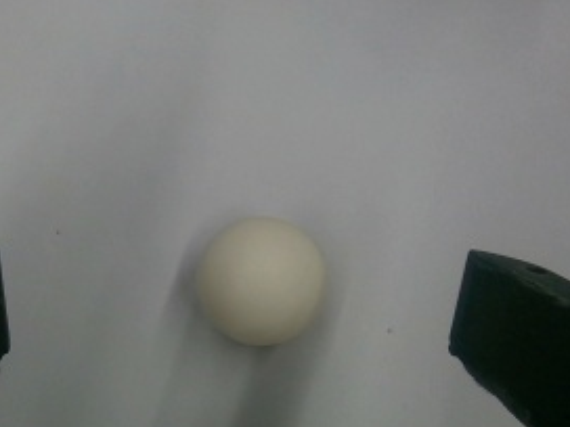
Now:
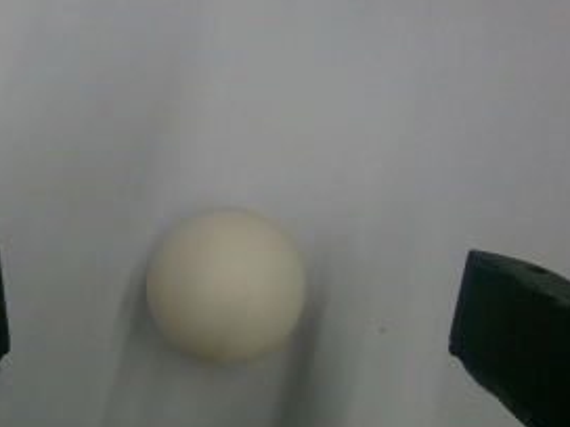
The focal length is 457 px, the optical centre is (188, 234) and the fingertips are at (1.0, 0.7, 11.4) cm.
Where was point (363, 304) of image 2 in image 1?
[375, 306]
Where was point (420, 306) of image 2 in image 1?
[425, 311]
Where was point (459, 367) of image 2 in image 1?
[460, 367]
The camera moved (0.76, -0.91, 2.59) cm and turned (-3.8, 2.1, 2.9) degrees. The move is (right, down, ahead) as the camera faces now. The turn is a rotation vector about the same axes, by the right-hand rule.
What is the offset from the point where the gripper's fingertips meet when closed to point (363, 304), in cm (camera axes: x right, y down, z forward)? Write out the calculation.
Same point in image 1: (375, 306)
Lens distortion: small
Without the rotation = (375, 306) rotated by (3.8, -2.1, -2.9) degrees = (357, 266)
Parallax in y = 266 - 304 = -38 px
Pixels from centre = 266 - 234 = 32 px
Depth = (focal length * move down - pixels from centre * move ahead) / parallax = (457 * (-0.91) - 32 * 2.59) / (-38) = (-415.87 - 82.88) / (-38) = -498.75 / (-38) = 13.1 cm
Right of the camera = (x - centre x) * depth / focal length = (363 - 188) * 13.1 / 457 = 5.0 cm
Down from the camera = (y - centre y) * depth / focal length = (304 - 234) * 13.1 / 457 = 2.0 cm
From the fingertips = (right, down, depth) - fingertips = (5.0, 2.0, 13.1) - (1.0, 0.7, 11.4) = (4.0, 1.3, 1.7) cm
Between the fingers? maybe
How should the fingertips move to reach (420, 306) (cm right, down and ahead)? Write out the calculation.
Same point in image 1: (425, 311)
Lens distortion: small
Without the rotation = (425, 311) rotated by (3.8, -2.1, -2.9) degrees = (405, 268)
Parallax in y = 268 - 306 = -38 px
Pixels from centre = 268 - 234 = 34 px
Depth = (focal length * move down - pixels from centre * move ahead) / parallax = (457 * (-0.91) - 34 * 2.59) / (-38) = (-415.87 - 88.06) / (-38) = -503.93 / (-38) = 13.3 cm
Right of the camera = (x - centre x) * depth / focal length = (420 - 188) * 13.3 / 457 = 6.8 cm
Down from the camera = (y - centre y) * depth / focal length = (306 - 234) * 13.3 / 457 = 2.1 cm
From the fingertips = (right, down, depth) - fingertips = (6.8, 2.1, 13.3) - (1.0, 0.7, 11.4) = (5.8, 1.4, 1.9) cm
Between the fingers? no
